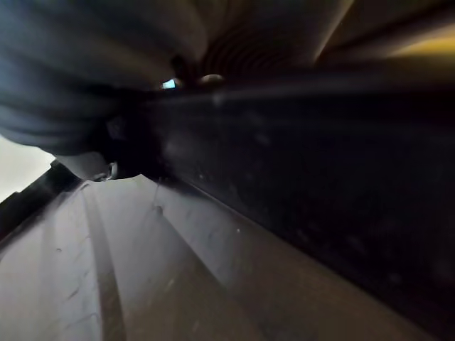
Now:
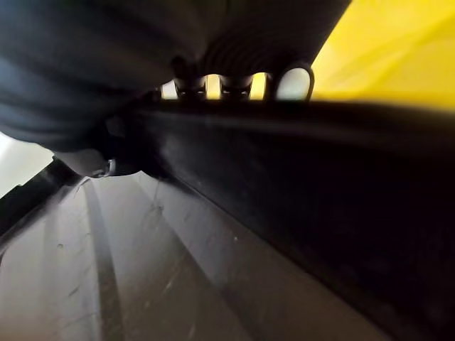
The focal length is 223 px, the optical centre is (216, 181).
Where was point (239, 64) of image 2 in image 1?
on the gripper
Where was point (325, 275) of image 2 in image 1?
on the gripper
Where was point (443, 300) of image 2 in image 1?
on the gripper
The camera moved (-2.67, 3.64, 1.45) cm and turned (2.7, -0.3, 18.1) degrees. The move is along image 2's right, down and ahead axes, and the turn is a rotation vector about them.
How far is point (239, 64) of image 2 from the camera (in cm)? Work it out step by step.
Match in image 1: it moves with the camera, so can't triangulate
Depth ≈ 6.7 cm
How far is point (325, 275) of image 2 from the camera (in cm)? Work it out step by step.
Match in image 1: it moves with the camera, so can't triangulate
Depth ≈ 6.1 cm
